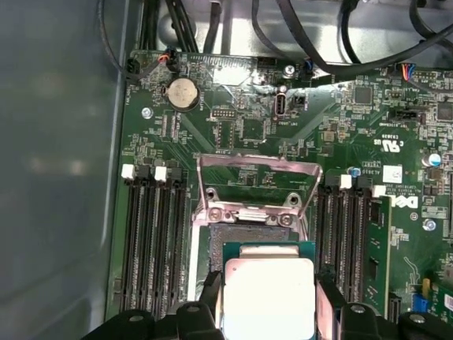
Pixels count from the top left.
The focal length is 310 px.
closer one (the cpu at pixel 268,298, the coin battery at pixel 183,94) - The cpu
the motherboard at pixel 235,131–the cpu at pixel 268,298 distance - 0.108 m
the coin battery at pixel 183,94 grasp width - 0.022 m
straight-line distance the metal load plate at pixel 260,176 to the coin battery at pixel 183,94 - 0.075 m
